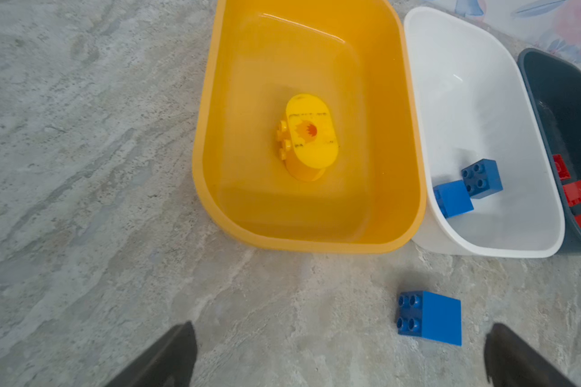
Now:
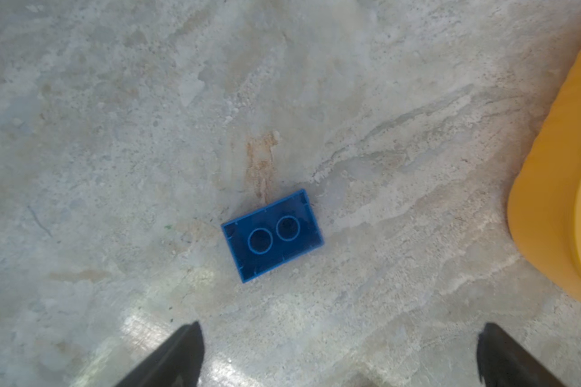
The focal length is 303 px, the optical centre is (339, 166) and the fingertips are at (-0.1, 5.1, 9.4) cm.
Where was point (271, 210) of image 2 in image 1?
out of view
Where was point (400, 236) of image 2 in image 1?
[102, 307]
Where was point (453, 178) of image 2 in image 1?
[147, 218]
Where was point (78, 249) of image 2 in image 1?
out of view
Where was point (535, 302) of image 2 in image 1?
[290, 276]
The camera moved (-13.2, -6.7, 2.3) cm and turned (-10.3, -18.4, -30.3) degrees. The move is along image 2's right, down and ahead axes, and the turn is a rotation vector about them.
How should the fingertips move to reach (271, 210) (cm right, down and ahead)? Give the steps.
Same point in image 1: out of view, so can't triangulate
Depth ≈ 17.0 cm
Right of the camera ≈ -3.8 cm
Down from the camera ≈ 2.3 cm
Offset = (right, down, depth) − fingertips = (-3.8, 2.3, 17.0) − (-0.1, 5.1, 9.4) = (-3.7, -2.8, 7.6) cm
Between the fingers? no
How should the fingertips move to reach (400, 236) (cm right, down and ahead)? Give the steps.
Same point in image 1: (102, 307)
Lens distortion: small
Corrected for the turn = (102, 307) rotated by (10.3, 18.4, 30.3) degrees = (216, 142)
Parallax in x = 216 − 400 = -184 px
Pixels from centre = 216 − 339 = -123 px
Depth = (focal length × move right − pixels from centre × move ahead) ÷ parallax = (303 × (-13.2) − (-123) × 2.3) ÷ (-184) = (-3999.6 − (-282.9)) ÷ (-184) = -3716.7 ÷ (-184) = 20.2 cm
Right of the camera ≈ 4.1 cm
Down from the camera ≈ 4.3 cm
Offset = (right, down, depth) − fingertips = (4.1, 4.3, 20.2) − (-0.1, 5.1, 9.4) = (4.2, -0.8, 10.8) cm
Between the fingers? no
